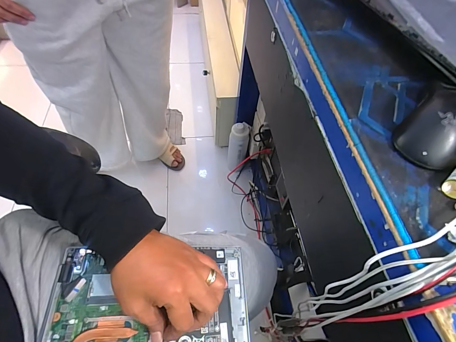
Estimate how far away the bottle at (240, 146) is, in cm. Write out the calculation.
Edge pixels: (236, 123), (232, 170)
True size ≈ 20.5 cm
Apparent size = √((236 - 232)² + (170 - 123)²) = 47 px
Focal length ≈ 260 px
Depth = focal length × true size / apparent size = 260 × 20.5 / 47 = 113.4 cm
